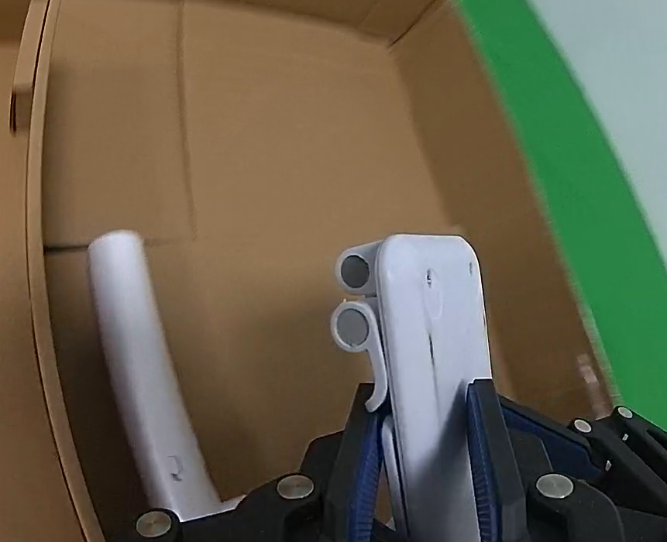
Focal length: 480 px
The image puts point (586, 237) at a depth of 43.2 cm.
Out of point (615, 459) and point (345, 12), closest to the camera is point (615, 459).
Between point (177, 266) and point (502, 66), the object deeper in the scene is point (502, 66).
In camera coordinates, point (129, 195) has a depth of 21.6 cm.
The 3D distance between point (586, 237) and point (345, 12) comes to 32.2 cm.
